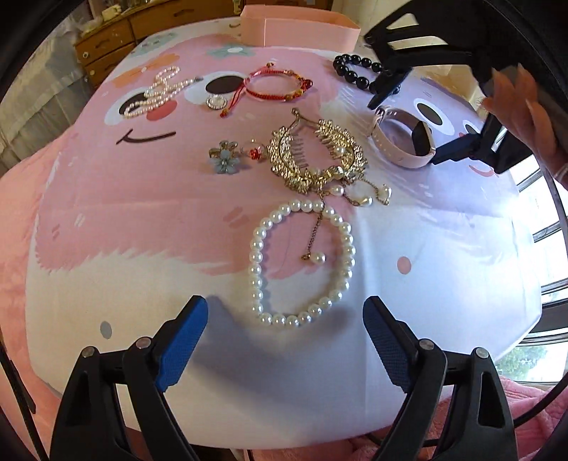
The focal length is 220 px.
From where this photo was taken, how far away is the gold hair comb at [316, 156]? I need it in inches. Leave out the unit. 6.0
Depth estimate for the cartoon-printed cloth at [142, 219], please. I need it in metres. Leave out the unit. 0.130
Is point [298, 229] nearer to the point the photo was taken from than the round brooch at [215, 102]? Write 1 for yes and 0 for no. 1
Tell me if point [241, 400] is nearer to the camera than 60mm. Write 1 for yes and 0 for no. 0
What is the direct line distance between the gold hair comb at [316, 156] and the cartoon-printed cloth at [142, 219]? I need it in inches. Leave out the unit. 5.3
